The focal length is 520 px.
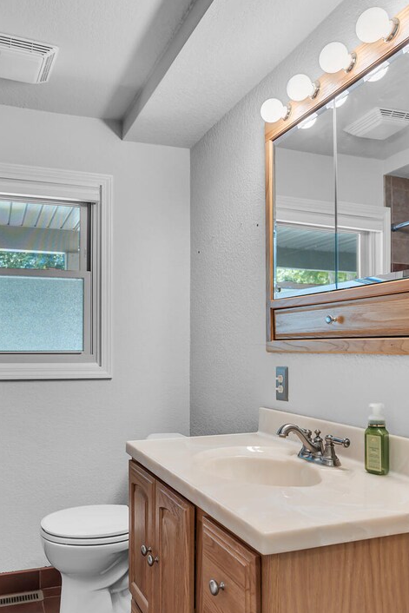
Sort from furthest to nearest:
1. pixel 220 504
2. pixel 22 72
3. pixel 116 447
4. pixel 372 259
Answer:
pixel 116 447
pixel 22 72
pixel 372 259
pixel 220 504

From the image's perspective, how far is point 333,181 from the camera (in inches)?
67.7

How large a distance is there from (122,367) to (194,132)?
1.28 metres

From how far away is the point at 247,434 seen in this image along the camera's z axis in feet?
6.60

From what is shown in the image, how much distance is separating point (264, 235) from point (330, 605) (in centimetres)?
146

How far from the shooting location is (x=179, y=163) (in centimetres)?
294

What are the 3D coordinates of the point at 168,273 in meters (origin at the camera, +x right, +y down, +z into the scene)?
(-0.20, -0.18, 2.86)

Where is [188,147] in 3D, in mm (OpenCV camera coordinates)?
(-90, -880, 2931)

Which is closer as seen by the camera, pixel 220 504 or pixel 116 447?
pixel 220 504

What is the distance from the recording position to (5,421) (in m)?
2.47

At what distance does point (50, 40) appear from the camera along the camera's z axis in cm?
208

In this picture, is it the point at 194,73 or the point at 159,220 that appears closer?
the point at 194,73

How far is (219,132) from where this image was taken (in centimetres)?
260

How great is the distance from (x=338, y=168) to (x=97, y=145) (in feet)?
4.96

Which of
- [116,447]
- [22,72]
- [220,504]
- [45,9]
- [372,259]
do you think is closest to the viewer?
[220,504]

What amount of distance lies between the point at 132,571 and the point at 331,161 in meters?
1.55

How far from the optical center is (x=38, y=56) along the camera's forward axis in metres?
2.12

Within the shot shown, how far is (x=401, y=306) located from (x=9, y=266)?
1930 millimetres

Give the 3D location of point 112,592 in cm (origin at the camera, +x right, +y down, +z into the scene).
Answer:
(-39, 123, 217)

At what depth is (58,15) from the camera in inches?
75.6

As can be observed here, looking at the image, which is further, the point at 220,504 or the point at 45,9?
the point at 45,9

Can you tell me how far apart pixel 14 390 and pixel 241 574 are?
1.79 m

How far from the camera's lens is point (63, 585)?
209cm
